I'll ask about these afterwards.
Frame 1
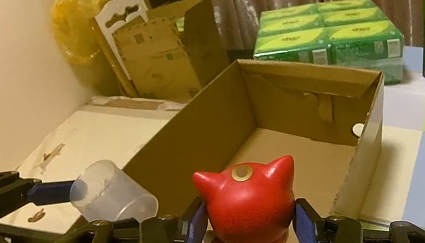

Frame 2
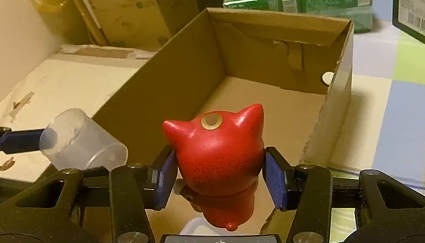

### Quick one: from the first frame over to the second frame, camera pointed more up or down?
Down.

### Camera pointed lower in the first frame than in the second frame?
No.

